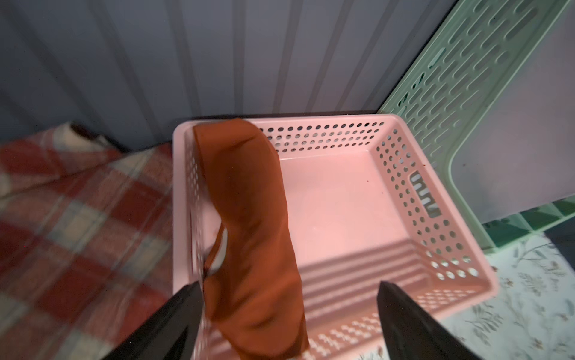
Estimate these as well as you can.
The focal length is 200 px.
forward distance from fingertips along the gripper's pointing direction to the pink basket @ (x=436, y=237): 15.5cm
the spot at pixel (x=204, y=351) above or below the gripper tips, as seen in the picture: Below
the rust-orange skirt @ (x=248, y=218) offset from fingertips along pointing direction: 11.5cm
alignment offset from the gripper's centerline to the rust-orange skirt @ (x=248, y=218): Left by 4.2cm; down by 4.6cm
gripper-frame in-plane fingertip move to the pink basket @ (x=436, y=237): Right by 20.8cm; down by 10.7cm
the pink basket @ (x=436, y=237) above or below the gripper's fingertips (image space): Above
